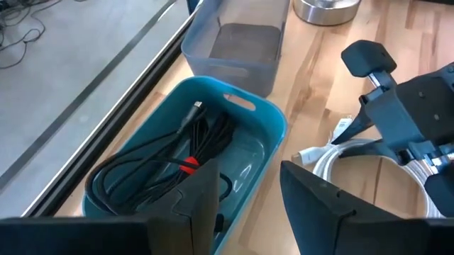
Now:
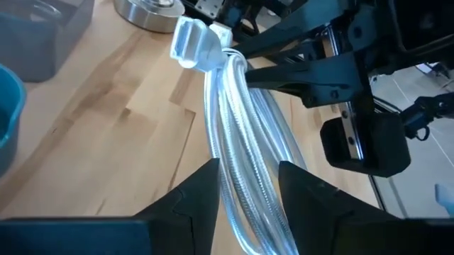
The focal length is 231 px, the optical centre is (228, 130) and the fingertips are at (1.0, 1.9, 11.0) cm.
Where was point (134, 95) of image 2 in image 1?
[330, 95]
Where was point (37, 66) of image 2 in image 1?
[265, 88]
